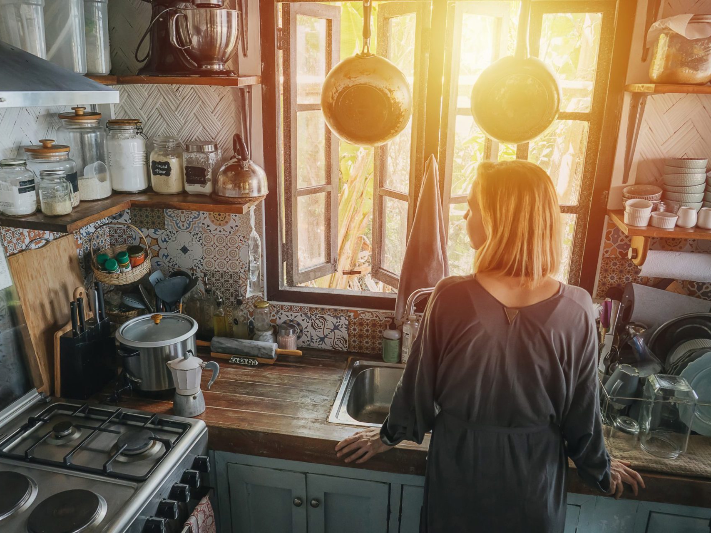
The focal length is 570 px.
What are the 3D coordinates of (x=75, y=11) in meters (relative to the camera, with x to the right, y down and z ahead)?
(-0.84, -0.77, 1.72)

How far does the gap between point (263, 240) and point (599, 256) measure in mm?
1257

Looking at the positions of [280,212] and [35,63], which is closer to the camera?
[35,63]

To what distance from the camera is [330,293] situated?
2.27 m

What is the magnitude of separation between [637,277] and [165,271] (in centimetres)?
181

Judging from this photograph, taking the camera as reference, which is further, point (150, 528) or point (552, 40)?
point (552, 40)

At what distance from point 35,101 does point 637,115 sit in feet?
5.84

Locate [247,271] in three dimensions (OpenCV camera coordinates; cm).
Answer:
(-42, 2, 224)

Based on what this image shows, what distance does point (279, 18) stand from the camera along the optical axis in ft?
6.67

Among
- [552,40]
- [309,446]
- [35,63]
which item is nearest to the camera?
[35,63]

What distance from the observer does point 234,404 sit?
1.91 metres

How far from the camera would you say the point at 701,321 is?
6.33ft

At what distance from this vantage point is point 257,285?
7.27ft

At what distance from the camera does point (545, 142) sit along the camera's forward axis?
93.3 inches

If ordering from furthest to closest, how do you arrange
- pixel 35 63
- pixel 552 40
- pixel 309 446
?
pixel 552 40 → pixel 309 446 → pixel 35 63

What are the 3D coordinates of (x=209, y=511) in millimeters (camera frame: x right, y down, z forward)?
(-441, 741, 1723)

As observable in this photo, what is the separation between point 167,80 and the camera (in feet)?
5.96

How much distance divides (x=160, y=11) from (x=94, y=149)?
0.52 meters

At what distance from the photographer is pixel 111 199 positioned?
195 cm

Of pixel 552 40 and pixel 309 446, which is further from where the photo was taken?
pixel 552 40

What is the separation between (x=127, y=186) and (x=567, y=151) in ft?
5.38

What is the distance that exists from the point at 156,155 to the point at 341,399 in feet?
3.52

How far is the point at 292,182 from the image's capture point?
218cm
